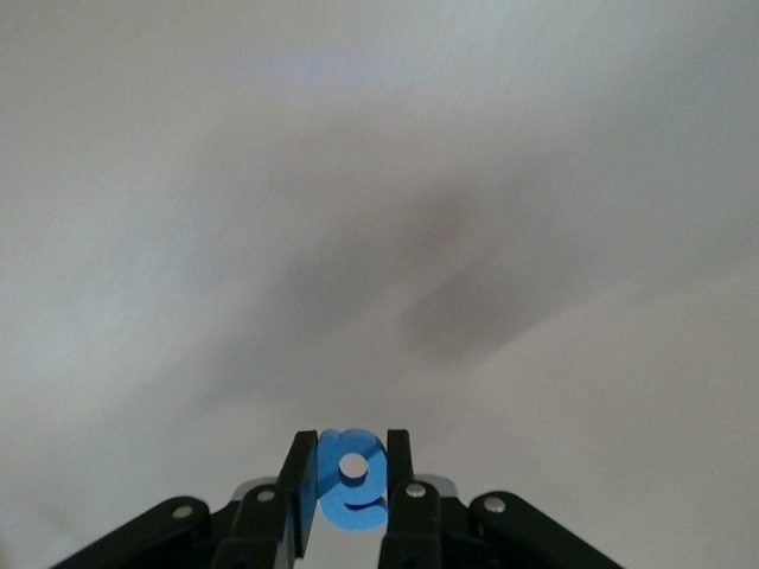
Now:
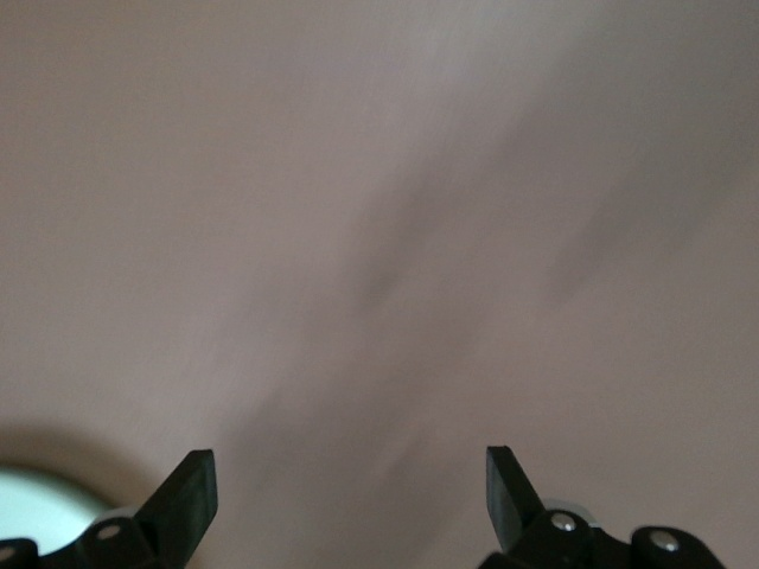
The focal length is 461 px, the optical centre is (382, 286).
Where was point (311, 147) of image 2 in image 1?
[102, 359]
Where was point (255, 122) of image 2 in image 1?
[48, 319]
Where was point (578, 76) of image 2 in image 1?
[374, 390]
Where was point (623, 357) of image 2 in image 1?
out of view
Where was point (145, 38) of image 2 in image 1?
out of view
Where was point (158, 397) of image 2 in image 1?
out of view
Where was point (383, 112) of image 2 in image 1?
[180, 355]
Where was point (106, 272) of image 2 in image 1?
out of view
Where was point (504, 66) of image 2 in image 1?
[306, 359]
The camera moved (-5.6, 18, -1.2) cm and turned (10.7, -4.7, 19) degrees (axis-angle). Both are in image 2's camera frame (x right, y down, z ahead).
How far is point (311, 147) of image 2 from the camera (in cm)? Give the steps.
Same point in image 1: (102, 359)
Lens distortion: small
Corrected for the turn = (102, 359) rotated by (-10.7, 4.7, -19) degrees = (188, 529)
Parallax in y = 529 - 147 = 382 px
Pixels from centre = 529 - 286 = 243 px
Depth = (focal length * move down - pixels from centre * move ahead) / parallax = (461 * 18 - 243 * (-1.2)) / 382 = (8298 - (-291.6)) / 382 = 8589.6 / 382 = 22.5 cm
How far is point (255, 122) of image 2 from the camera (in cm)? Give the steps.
Same point in image 1: (48, 319)
Lens distortion: small
Corrected for the turn = (48, 319) rotated by (-10.7, 4.7, -19) degrees = (129, 505)
Parallax in y = 505 - 122 = 383 px
Pixels from centre = 505 - 286 = 219 px
Depth = (focal length * move down - pixels from centre * move ahead) / parallax = (461 * 18 - 219 * (-1.2)) / 383 = (8298 - (-262.8)) / 383 = 8560.8 / 383 = 22.4 cm
